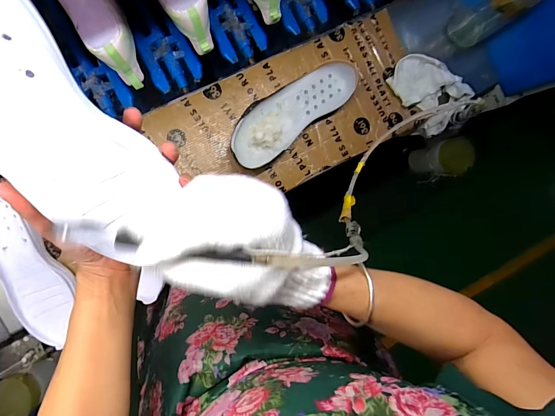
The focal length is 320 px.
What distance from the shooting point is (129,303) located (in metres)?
0.305

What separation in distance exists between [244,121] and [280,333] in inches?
13.93

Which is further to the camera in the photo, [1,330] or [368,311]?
[1,330]

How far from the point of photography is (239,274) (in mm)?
219

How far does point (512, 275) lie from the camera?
1.831 feet

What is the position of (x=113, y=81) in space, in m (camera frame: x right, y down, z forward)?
(-0.297, -0.230, 0.547)

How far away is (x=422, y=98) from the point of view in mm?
601

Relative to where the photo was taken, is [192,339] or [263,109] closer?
[192,339]

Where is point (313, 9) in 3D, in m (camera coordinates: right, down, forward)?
(0.068, -0.383, 0.604)

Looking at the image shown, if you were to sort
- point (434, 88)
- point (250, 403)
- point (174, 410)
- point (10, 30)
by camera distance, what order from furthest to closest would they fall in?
point (434, 88)
point (174, 410)
point (250, 403)
point (10, 30)

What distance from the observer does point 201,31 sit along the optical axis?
1.653 ft

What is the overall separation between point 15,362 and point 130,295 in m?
0.446

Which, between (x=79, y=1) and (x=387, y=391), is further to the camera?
(x=79, y=1)

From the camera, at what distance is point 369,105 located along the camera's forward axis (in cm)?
60.7

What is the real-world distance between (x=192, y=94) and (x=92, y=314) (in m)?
0.395

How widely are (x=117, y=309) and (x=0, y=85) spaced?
0.207m

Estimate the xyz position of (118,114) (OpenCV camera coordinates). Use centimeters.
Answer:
(-29.6, -17.4, 56.2)

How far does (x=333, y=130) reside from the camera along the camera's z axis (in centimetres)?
60.3

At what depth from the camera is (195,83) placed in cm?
58.5

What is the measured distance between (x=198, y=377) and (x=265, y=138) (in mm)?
363

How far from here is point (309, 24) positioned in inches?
23.61

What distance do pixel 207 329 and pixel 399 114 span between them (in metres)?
0.518

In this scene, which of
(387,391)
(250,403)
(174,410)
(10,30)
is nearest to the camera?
(10,30)
